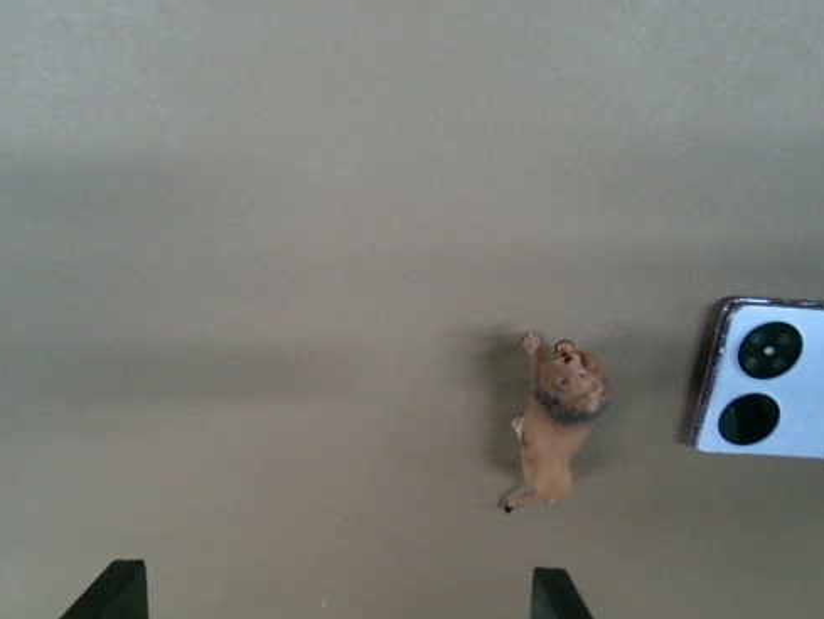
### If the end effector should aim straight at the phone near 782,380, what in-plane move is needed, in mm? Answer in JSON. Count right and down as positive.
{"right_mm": 216, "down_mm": -36}

